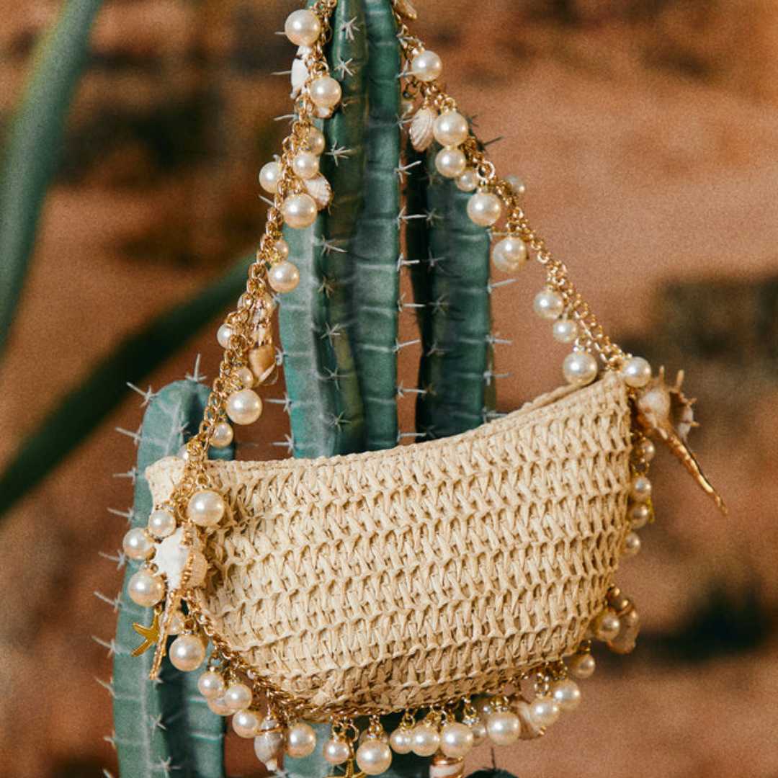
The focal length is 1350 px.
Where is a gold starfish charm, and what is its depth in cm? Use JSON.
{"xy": [147, 635], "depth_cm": 59.2}
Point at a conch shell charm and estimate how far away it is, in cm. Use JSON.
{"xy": [672, 424], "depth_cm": 68.0}
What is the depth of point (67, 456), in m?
0.876
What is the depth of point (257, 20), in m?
0.833
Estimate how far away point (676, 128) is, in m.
0.871
